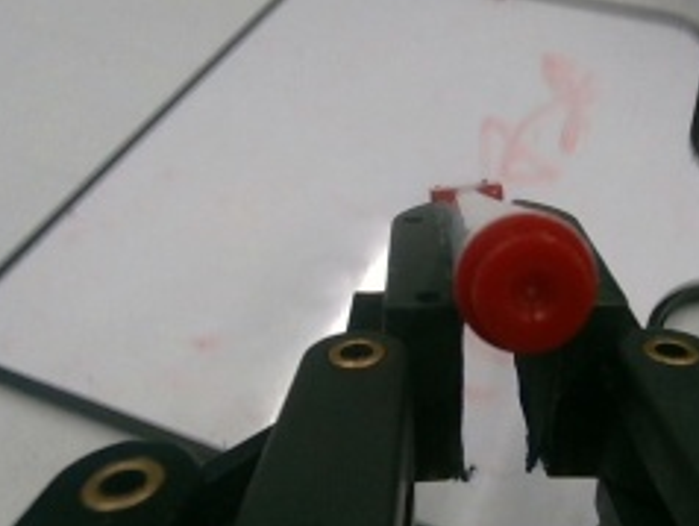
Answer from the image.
The red cap @ 527,271 has a width of 17 millimeters.
The red cap @ 527,271 sits 73 millimeters from the camera.
